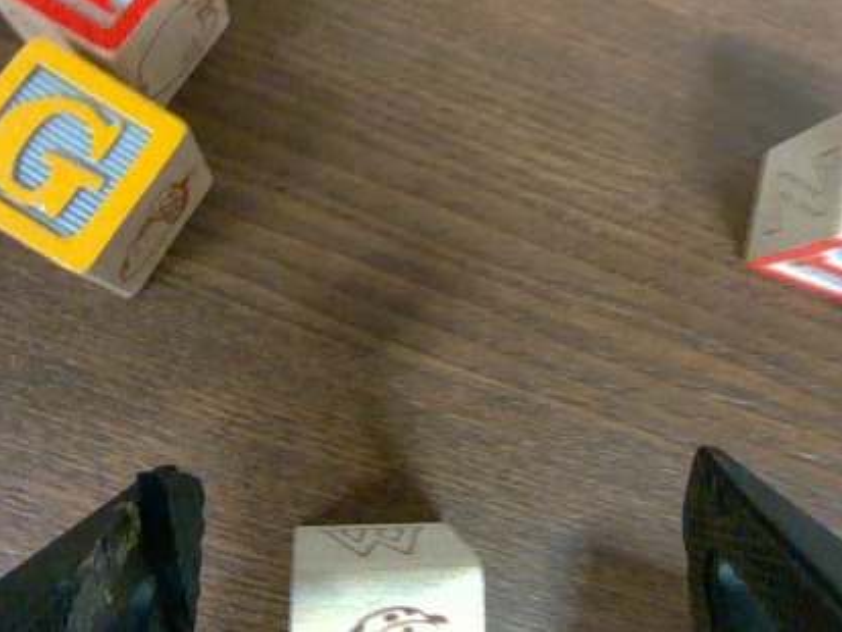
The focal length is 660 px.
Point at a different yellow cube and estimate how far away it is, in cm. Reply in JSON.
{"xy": [68, 162], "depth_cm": 10.9}
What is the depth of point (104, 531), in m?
0.070
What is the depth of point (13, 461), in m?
0.128
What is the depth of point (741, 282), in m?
0.161
